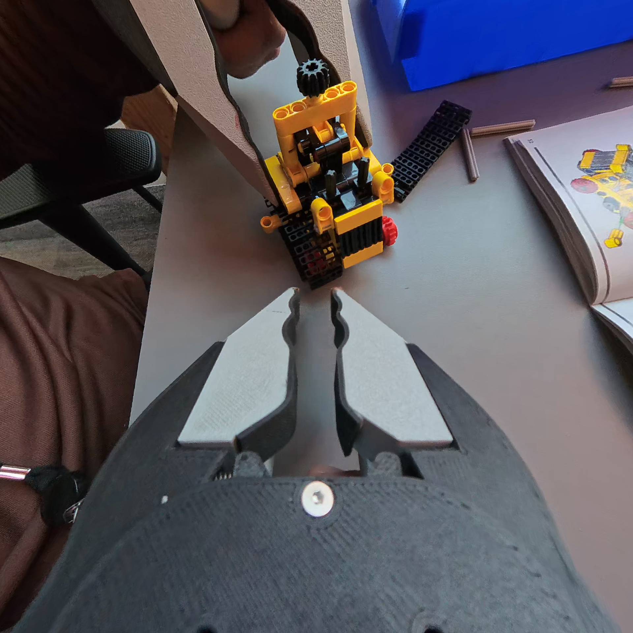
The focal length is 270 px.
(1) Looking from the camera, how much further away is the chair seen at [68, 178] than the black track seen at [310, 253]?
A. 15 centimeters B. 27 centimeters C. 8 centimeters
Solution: A
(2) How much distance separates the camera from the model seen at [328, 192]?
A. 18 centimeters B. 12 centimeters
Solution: B
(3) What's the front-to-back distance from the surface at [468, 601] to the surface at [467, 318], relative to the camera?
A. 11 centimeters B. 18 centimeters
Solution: A
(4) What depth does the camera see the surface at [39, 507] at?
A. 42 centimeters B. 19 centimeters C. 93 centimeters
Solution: B
